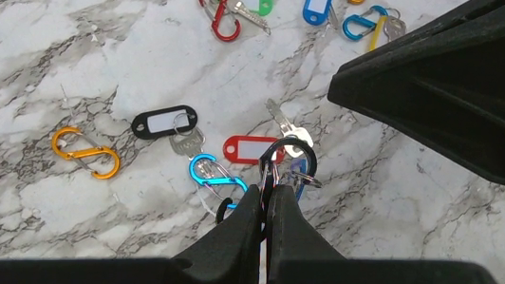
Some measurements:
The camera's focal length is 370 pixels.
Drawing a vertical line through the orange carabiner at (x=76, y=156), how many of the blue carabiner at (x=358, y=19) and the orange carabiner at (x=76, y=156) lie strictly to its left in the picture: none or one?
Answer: None
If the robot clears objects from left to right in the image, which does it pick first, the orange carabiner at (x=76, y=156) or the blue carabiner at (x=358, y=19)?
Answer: The orange carabiner
